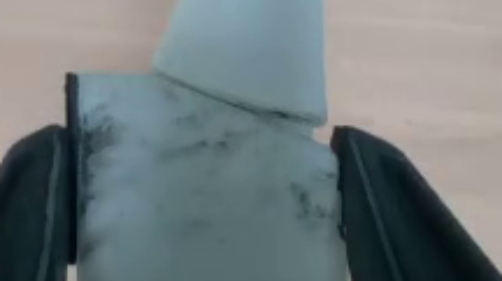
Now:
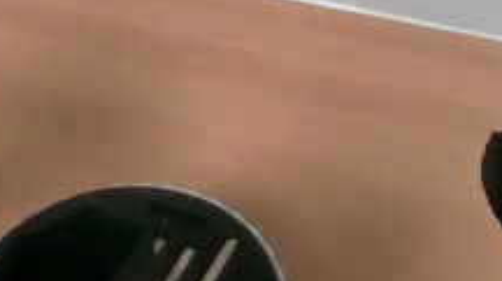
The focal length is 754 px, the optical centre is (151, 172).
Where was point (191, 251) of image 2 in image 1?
out of view
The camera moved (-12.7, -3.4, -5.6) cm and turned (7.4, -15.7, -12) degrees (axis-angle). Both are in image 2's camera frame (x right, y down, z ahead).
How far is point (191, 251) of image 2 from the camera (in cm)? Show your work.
Same point in image 1: out of view, so can't triangulate
Depth ≈ 34.3 cm
